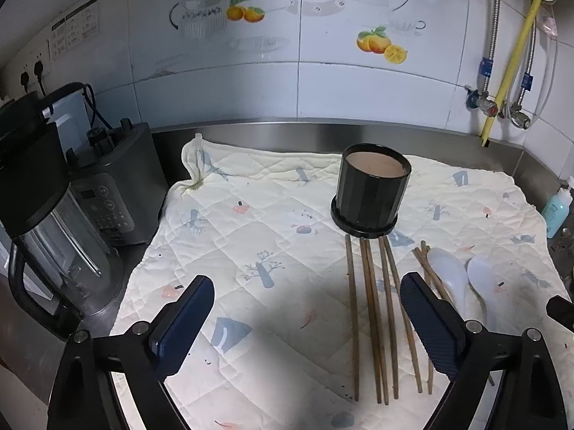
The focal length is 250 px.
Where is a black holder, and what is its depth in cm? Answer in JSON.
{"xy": [373, 180], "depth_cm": 30.8}
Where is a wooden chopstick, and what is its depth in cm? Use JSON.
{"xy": [381, 245], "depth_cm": 35.3}
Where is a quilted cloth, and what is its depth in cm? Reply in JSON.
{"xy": [265, 375], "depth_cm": 21.0}
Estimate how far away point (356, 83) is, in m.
0.406
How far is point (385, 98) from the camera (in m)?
0.426
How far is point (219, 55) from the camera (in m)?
0.350
